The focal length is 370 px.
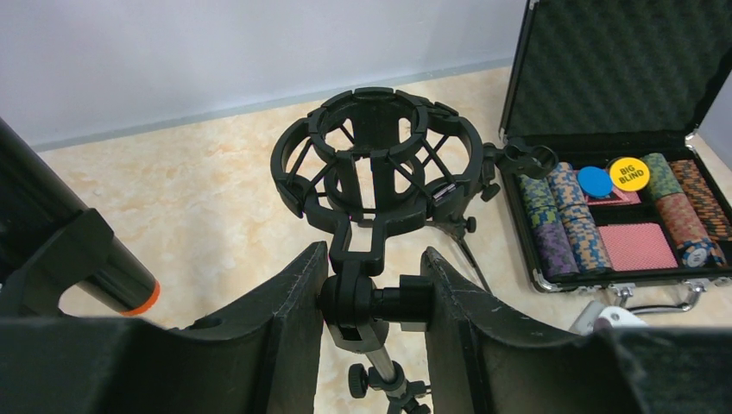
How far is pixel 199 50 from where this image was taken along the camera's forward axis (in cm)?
53.8

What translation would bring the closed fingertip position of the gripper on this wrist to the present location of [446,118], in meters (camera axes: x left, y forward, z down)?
(-0.034, 0.021, -0.060)

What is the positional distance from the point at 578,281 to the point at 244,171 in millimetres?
476

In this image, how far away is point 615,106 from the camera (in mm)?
534

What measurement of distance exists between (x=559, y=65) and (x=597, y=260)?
0.26m

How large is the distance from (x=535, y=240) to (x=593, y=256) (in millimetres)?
68

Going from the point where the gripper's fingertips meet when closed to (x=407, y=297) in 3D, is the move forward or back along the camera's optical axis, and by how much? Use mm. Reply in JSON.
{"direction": "back", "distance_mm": 39}

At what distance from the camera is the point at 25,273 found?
6.67 inches

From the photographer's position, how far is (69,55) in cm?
49.1

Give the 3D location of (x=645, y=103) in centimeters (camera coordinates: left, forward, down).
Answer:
(-39.6, 53.4, -15.0)

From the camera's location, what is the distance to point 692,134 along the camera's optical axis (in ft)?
1.82

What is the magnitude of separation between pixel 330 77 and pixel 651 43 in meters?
0.47

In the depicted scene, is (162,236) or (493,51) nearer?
(162,236)

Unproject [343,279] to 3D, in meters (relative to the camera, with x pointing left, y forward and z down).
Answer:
(0.009, 0.116, 0.023)

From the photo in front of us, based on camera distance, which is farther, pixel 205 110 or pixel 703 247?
pixel 205 110

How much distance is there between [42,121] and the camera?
55.9 centimetres

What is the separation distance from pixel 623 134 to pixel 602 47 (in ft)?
0.49

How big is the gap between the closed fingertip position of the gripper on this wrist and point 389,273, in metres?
0.34

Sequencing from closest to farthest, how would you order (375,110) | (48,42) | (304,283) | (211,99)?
(304,283)
(375,110)
(48,42)
(211,99)

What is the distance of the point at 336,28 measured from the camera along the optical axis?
1.866 ft

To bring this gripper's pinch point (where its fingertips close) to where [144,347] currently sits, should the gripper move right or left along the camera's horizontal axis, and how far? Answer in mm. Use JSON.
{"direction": "left", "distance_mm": 20}

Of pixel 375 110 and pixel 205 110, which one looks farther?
pixel 205 110

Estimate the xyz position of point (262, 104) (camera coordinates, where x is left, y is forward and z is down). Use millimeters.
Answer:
(183, 626, -172)

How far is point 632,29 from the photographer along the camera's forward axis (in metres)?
0.47

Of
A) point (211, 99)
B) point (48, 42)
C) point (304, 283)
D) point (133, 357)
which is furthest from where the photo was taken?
point (211, 99)

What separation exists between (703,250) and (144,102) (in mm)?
824

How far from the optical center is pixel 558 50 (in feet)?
1.56
